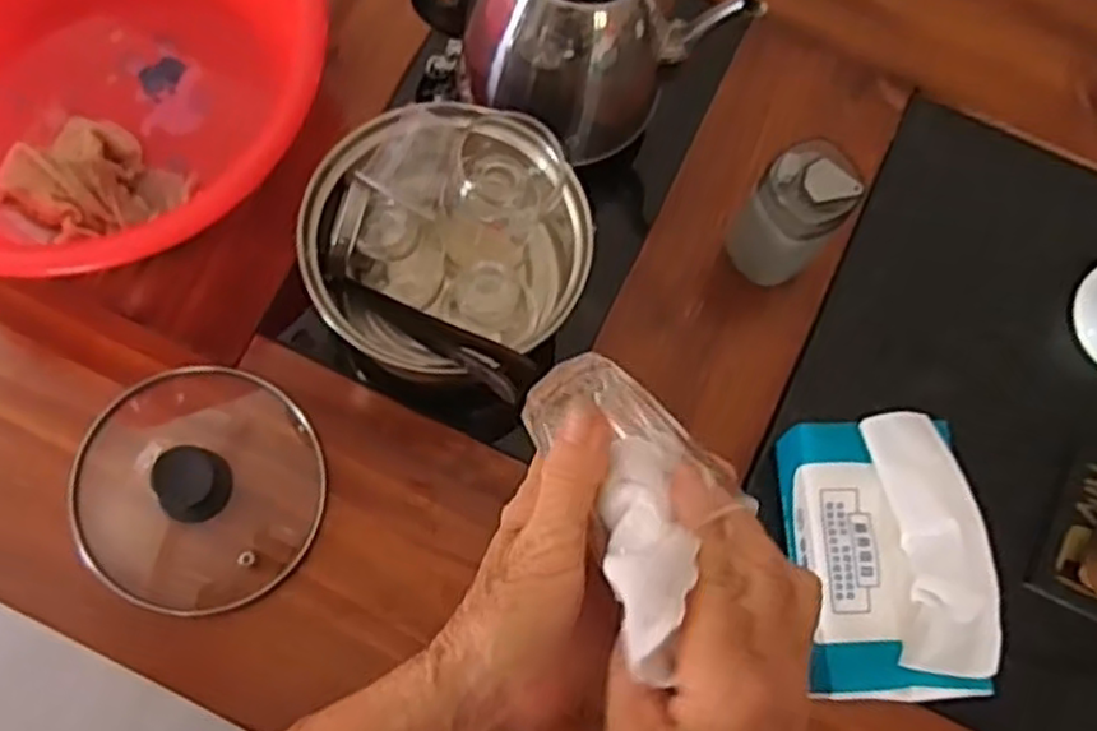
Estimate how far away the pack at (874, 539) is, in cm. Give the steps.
Opposite edges: (887, 411), (887, 701)
Actual span ≈ 16.5 cm
Span in the image = 701 - 411 = 290 px
Focal length ≈ 900 px
Depth = focal length · actual span / span in the image = 900 · 16.5 / 290 = 51.2 cm
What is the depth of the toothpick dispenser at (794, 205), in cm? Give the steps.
Opposite edges: (842, 156), (739, 274)
Actual span ≈ 9.8 cm
Span in the image = √((842 - 739)² + (274 - 156)²) = 157 px
Depth = focal length · actual span / span in the image = 900 · 9.8 / 157 = 56.2 cm
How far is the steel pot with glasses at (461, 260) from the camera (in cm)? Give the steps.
Opposite edges: (294, 242), (593, 242)
Actual span ≈ 18.0 cm
Span in the image = 593 - 294 = 299 px
Depth = focal length · actual span / span in the image = 900 · 18.0 / 299 = 54.2 cm
